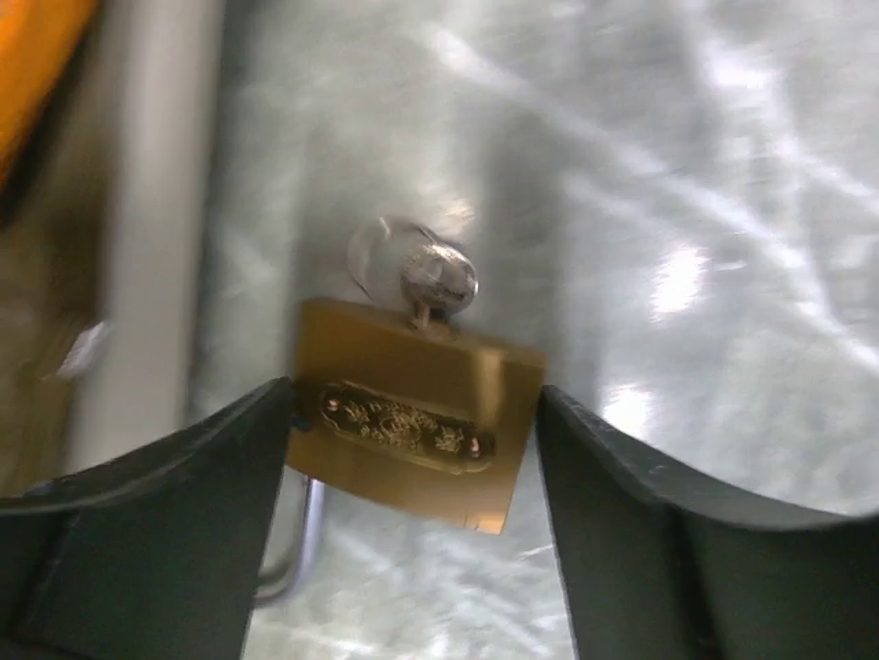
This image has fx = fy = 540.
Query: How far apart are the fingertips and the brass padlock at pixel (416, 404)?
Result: 1.5 cm
